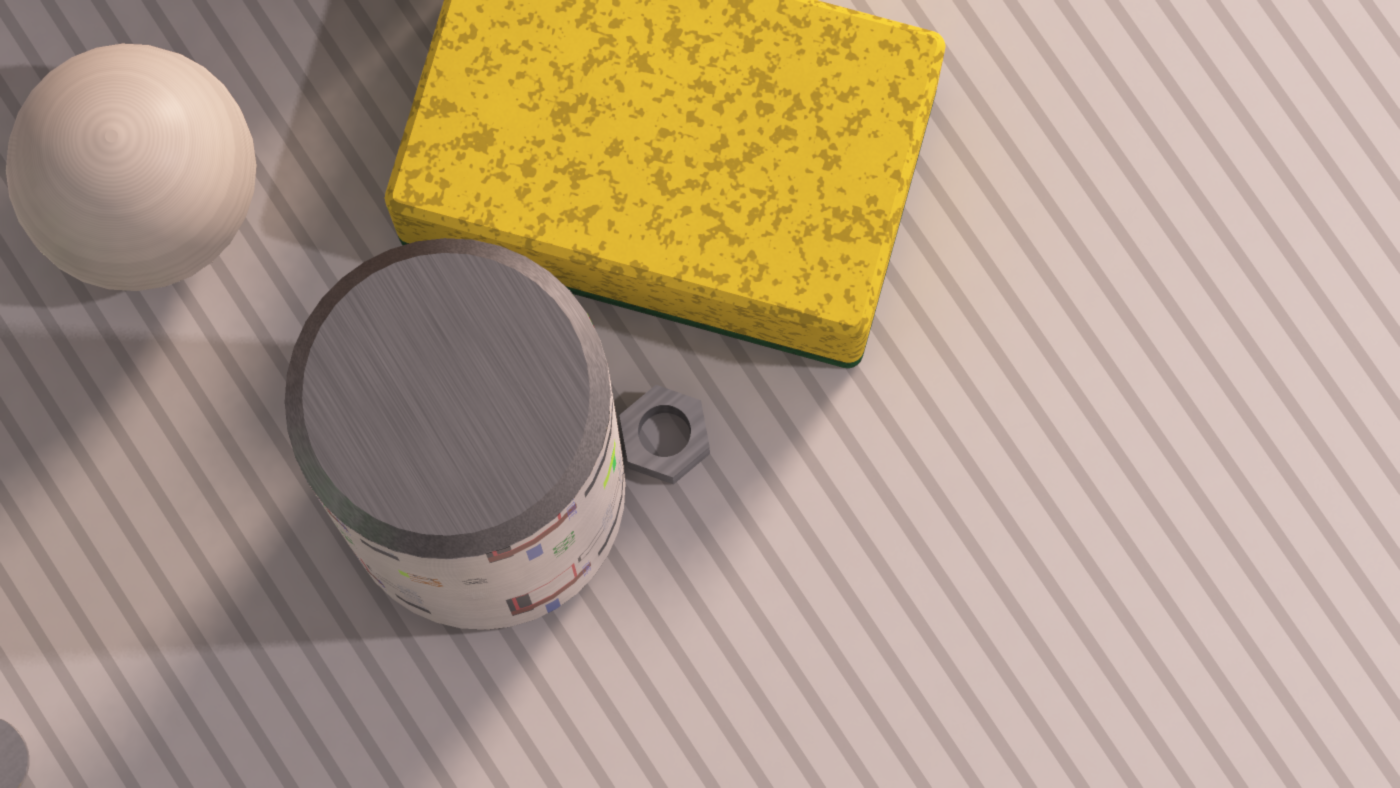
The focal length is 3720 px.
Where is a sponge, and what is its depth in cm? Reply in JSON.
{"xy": [678, 155], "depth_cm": 84.3}
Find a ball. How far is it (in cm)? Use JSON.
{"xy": [130, 167], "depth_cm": 82.7}
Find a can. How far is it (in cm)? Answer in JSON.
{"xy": [460, 431], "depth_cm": 74.8}
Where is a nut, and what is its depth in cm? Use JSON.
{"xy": [659, 405], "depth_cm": 86.3}
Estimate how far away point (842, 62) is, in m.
0.847
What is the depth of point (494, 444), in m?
0.748
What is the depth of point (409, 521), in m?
0.745
